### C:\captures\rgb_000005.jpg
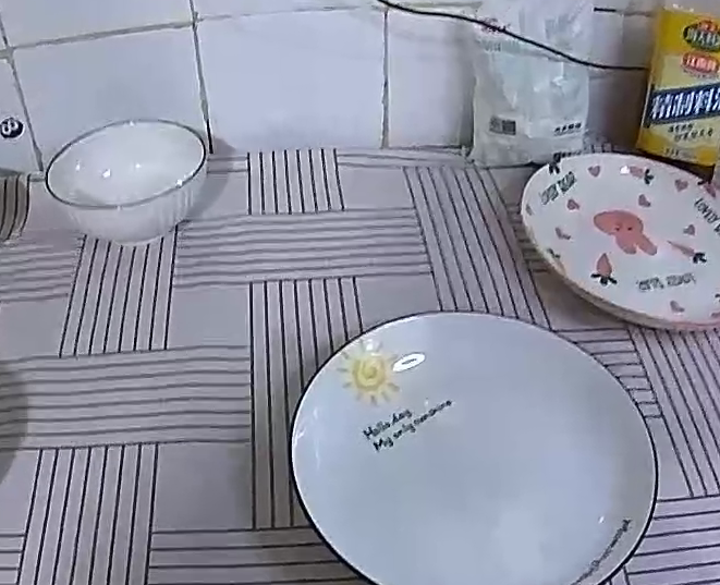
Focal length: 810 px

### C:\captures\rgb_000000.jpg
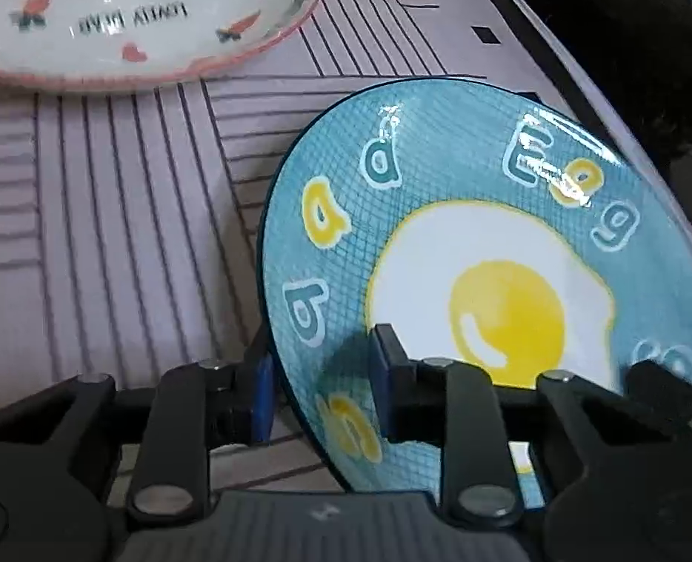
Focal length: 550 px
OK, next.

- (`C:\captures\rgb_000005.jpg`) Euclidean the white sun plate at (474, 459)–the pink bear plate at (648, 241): 25.6 cm
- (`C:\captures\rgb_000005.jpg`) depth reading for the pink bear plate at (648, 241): 60.5 cm
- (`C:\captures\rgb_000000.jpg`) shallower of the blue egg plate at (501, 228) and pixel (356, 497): pixel (356, 497)
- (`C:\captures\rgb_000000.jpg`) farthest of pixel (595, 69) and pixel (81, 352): pixel (595, 69)
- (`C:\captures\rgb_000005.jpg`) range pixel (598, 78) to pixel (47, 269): 48.7 cm
